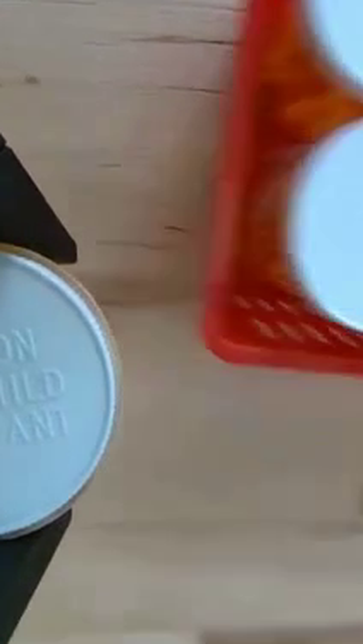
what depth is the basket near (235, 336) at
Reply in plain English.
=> I'd estimate 13 cm.
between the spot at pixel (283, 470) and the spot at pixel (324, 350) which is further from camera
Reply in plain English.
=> The spot at pixel (283, 470) is the more distant one.
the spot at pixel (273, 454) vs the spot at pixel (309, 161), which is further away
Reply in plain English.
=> It would be the spot at pixel (273, 454).
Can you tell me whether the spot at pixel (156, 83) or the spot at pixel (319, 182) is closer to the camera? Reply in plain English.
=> The closer one is the spot at pixel (319, 182).
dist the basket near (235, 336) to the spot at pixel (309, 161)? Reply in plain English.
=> About 4 cm apart.
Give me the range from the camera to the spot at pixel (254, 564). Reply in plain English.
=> 20 cm or so.
